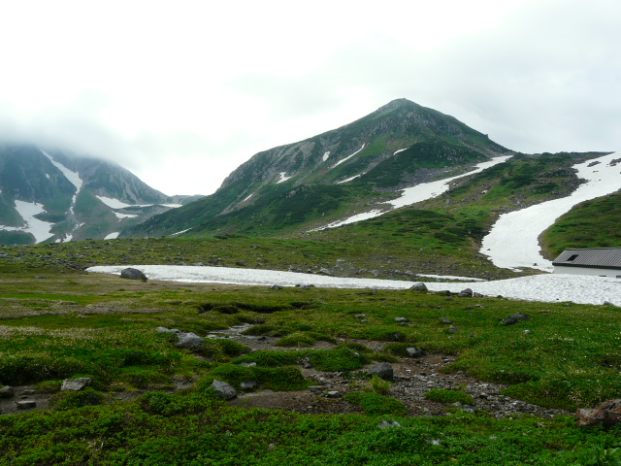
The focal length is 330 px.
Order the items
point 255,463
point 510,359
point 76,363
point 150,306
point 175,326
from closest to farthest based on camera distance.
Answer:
point 255,463 → point 76,363 → point 510,359 → point 175,326 → point 150,306

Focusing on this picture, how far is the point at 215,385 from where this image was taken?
15445 millimetres

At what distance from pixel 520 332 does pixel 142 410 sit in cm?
2677

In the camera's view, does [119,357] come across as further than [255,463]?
Yes

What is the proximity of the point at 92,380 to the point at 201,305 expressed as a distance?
2443cm

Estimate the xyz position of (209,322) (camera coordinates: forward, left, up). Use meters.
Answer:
(30.72, 9.32, -8.25)

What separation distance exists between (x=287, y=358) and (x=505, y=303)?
110 feet

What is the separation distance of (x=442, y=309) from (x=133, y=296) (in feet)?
129

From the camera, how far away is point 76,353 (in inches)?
680

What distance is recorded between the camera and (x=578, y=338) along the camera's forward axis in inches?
920

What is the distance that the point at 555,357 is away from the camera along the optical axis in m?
20.2

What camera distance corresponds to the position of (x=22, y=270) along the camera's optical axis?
67938mm

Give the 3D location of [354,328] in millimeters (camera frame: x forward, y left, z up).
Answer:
(30031, -3968, -8590)

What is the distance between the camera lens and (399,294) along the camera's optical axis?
49594mm

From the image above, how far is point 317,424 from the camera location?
12.7 meters

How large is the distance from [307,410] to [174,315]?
2246 cm

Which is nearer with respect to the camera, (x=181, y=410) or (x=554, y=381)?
(x=181, y=410)

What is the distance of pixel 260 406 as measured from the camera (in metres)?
14.8

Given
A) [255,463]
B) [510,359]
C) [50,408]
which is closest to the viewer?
[255,463]

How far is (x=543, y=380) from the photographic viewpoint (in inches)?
667

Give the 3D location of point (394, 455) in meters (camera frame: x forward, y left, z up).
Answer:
(10.54, -2.65, -7.02)

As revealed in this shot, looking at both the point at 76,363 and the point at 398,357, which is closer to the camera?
the point at 76,363

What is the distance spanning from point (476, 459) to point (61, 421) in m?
14.0
